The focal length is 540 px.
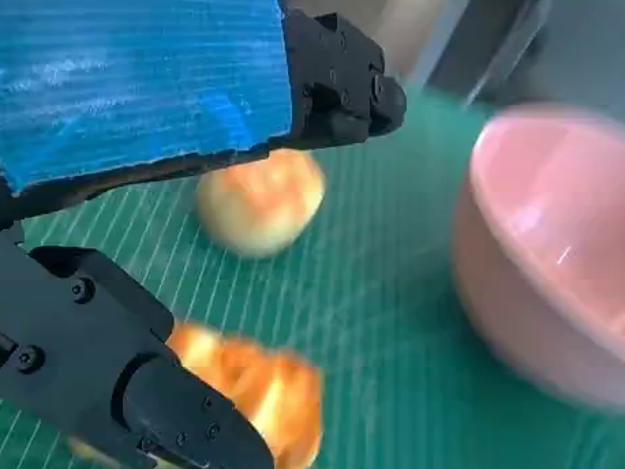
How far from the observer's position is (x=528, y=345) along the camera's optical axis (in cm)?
27.1

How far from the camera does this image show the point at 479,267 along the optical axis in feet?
0.900

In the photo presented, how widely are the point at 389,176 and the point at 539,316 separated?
0.186 m

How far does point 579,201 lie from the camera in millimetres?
380

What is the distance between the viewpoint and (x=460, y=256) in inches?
11.52

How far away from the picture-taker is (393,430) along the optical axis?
0.278 m

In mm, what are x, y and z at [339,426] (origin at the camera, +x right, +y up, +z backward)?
(13, -97, -271)

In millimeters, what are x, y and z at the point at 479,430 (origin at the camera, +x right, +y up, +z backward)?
(92, -108, -293)

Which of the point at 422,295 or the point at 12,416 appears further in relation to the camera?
the point at 422,295

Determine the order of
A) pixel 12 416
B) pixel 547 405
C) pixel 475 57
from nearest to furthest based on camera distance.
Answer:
pixel 12 416
pixel 547 405
pixel 475 57

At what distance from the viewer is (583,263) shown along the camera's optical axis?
1.264 feet

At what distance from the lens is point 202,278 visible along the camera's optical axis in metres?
0.301

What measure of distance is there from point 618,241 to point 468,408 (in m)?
0.173

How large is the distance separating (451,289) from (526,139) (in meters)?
0.110

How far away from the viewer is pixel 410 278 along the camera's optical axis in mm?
351

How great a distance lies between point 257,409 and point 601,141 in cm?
29.5

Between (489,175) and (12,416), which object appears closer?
(12,416)

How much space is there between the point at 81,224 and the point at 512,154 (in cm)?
27.1

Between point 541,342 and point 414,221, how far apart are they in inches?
5.74

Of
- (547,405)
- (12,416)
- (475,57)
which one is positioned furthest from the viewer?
(475,57)

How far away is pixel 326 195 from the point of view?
0.377 meters

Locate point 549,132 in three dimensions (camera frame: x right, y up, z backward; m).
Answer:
(0.157, 0.067, -0.357)

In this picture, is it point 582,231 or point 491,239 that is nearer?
point 491,239
